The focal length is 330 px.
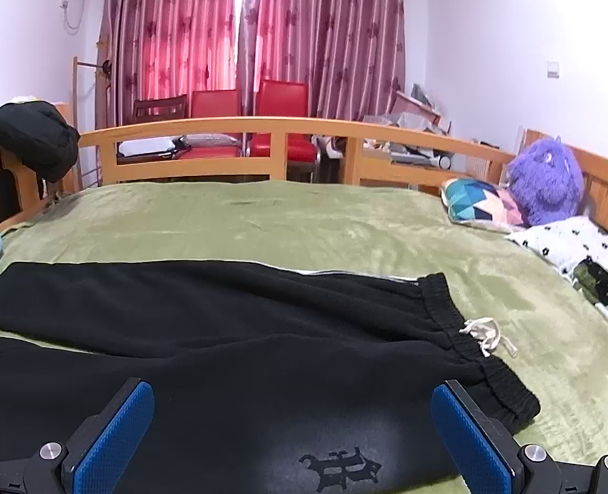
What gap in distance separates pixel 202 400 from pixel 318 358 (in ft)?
0.45

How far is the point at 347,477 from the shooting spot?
0.787 feet

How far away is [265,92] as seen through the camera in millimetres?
2131

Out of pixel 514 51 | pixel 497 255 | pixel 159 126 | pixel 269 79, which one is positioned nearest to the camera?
pixel 497 255

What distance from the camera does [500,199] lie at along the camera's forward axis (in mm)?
1036

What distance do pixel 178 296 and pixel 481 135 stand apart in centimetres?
190.6

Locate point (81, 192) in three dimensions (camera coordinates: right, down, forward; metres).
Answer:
(-0.859, -0.241, 1.055)

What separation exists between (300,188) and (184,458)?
38.01 inches

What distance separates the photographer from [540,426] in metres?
0.29

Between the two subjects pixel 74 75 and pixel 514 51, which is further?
pixel 74 75

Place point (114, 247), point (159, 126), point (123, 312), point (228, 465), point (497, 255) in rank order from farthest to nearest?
point (159, 126), point (497, 255), point (114, 247), point (123, 312), point (228, 465)

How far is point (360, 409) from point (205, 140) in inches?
75.34

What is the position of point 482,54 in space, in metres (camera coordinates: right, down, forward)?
(1.118, -1.252, 1.582)

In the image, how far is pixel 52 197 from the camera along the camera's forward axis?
1.00 meters

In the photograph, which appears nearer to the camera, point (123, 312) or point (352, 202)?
point (123, 312)

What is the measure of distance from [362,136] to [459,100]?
129.5 centimetres

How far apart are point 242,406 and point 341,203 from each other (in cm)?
81.0

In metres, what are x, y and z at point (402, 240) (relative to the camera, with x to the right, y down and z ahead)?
(0.248, -0.020, 0.805)

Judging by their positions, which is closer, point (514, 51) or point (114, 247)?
point (114, 247)

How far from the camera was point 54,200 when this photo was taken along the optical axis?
38.72 inches

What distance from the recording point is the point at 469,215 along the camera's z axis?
0.99 m

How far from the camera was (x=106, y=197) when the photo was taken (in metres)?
1.01

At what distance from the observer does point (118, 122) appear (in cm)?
216.1
